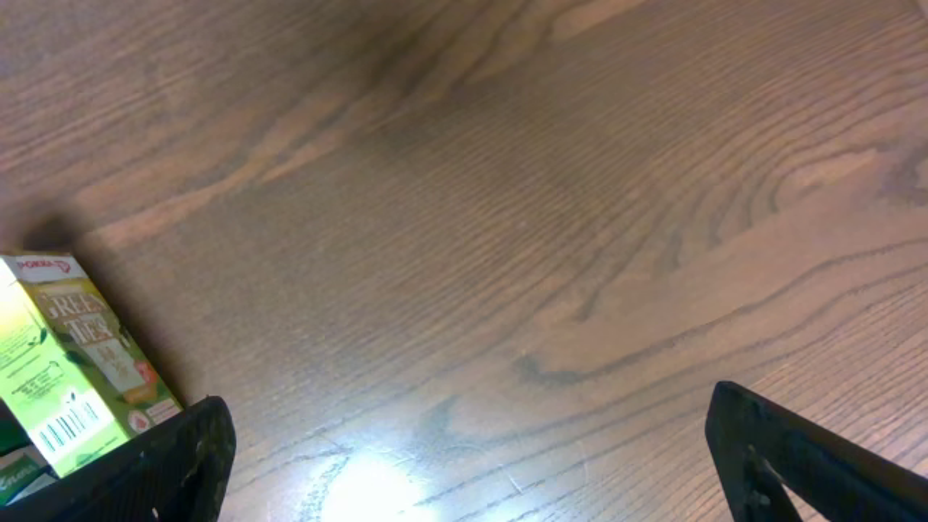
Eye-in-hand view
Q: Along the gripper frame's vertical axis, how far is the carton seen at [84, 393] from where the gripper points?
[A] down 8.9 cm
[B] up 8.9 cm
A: A
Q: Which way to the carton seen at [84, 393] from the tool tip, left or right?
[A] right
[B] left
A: B
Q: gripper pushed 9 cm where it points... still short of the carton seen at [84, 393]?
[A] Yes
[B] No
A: A
